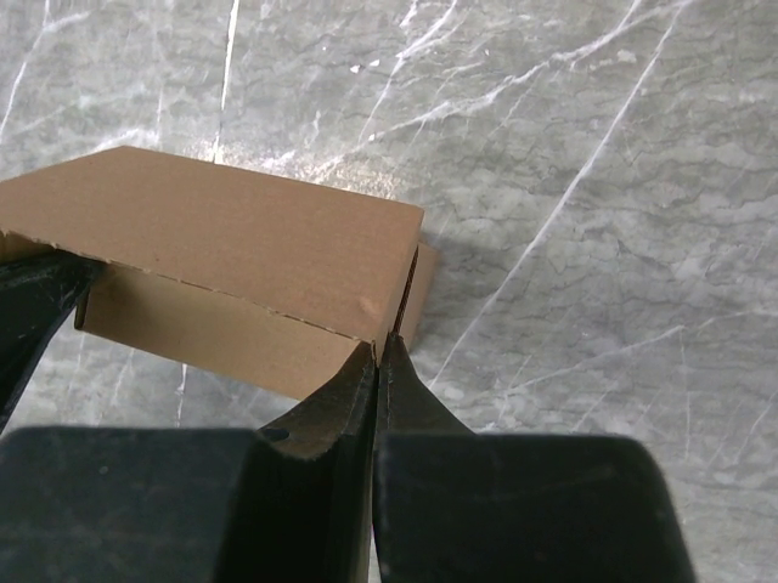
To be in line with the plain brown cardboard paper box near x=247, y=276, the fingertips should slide 3.4 centimeters left.
